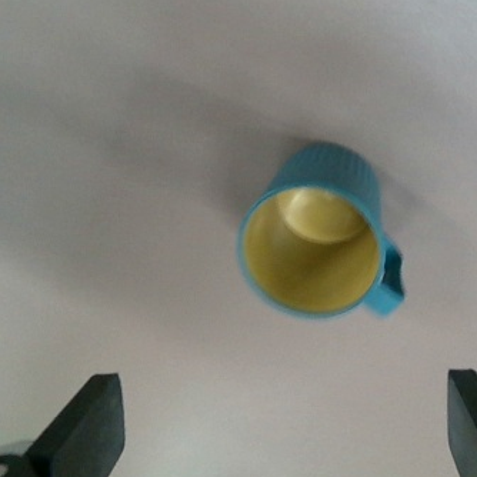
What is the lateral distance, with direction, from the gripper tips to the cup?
0.9 cm to the right
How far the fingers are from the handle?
Around 16.5 cm
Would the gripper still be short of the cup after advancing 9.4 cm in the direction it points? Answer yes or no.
Yes
